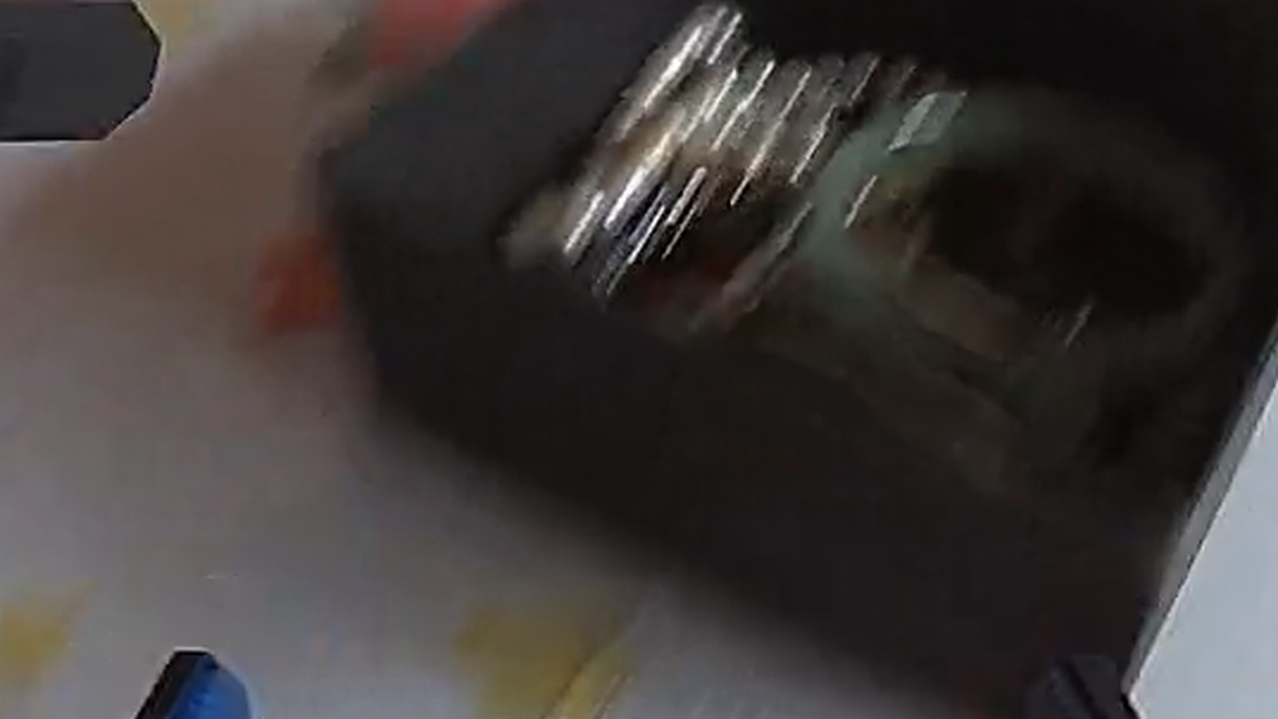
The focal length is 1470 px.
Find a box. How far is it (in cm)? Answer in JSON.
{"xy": [731, 458], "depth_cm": 18.4}
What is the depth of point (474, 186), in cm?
23.1
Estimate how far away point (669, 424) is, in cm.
18.8
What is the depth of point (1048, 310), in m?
0.23
